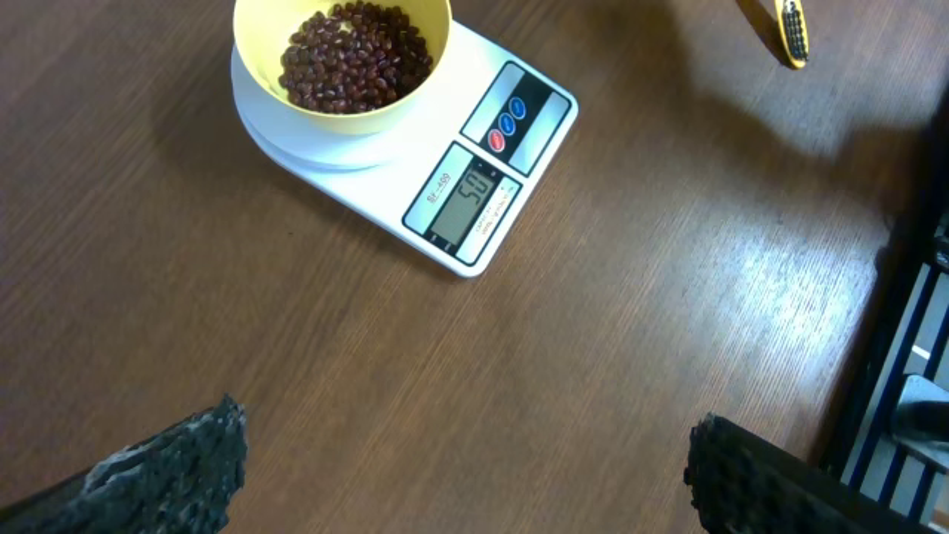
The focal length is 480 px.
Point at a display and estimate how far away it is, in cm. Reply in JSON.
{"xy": [469, 198], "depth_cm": 32.0}
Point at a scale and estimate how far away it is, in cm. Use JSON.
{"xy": [436, 177], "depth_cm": 31.7}
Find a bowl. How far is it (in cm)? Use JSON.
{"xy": [255, 39], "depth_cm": 27.4}
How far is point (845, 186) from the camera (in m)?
0.364
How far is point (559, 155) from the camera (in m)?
0.351
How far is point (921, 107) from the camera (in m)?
0.383
